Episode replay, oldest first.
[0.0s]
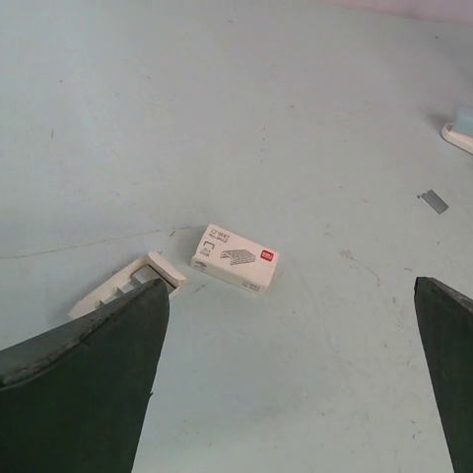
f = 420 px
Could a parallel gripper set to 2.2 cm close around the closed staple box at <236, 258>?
no
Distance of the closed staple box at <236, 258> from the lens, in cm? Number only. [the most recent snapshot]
28.7
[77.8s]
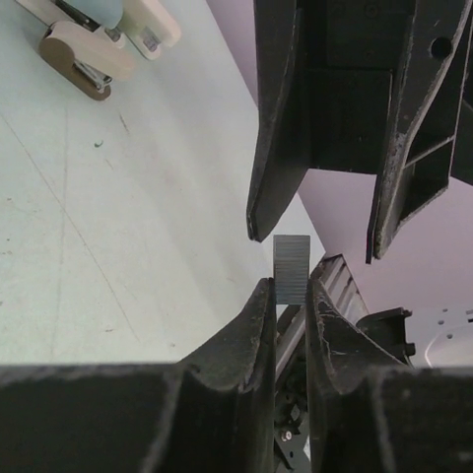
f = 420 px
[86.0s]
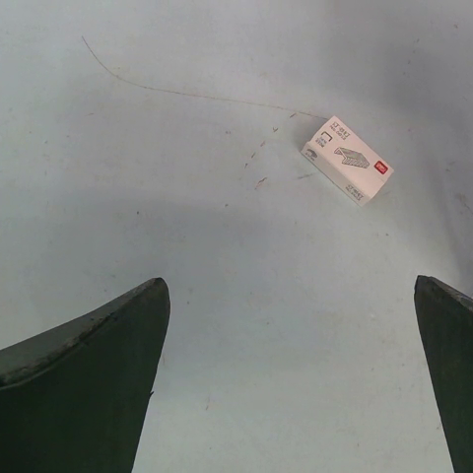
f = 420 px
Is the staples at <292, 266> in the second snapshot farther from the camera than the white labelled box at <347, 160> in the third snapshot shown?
no
